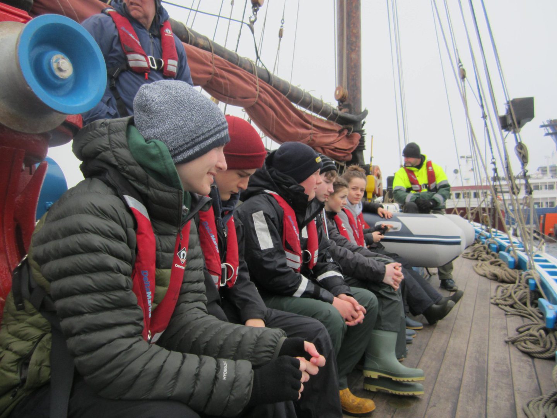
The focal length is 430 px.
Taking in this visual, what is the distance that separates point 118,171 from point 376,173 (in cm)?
535

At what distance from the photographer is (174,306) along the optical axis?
3.83ft

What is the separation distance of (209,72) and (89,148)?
2264 millimetres

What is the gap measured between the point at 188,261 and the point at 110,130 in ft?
1.47

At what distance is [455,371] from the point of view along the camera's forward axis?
2393mm

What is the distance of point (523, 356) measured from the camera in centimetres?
262

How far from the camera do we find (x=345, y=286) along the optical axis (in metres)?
2.19

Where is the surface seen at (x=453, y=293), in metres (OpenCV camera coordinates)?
(1.47, 0.71, 3.56)

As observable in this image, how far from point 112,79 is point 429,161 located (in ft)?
12.7

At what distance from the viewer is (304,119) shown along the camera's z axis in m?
4.55

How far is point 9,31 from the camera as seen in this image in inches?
36.3

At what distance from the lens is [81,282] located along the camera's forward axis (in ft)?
2.88

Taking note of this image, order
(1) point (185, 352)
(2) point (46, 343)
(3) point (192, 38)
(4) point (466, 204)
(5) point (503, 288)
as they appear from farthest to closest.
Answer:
(4) point (466, 204) > (5) point (503, 288) > (3) point (192, 38) > (1) point (185, 352) > (2) point (46, 343)

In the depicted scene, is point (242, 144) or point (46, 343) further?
point (242, 144)

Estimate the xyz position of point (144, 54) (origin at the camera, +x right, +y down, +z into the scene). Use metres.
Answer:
(-0.63, -0.72, 1.99)

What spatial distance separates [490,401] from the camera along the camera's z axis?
206cm

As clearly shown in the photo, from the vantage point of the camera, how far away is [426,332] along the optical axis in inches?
119

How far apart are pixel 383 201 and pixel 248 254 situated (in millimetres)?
6871

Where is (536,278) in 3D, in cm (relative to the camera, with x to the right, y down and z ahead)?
(213, 57, 351)

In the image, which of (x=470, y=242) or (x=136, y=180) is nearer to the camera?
(x=136, y=180)

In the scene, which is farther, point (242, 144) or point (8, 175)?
point (242, 144)

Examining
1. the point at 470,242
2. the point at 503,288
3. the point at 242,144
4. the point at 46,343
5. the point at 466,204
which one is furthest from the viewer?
the point at 466,204

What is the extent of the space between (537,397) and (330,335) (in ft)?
3.65
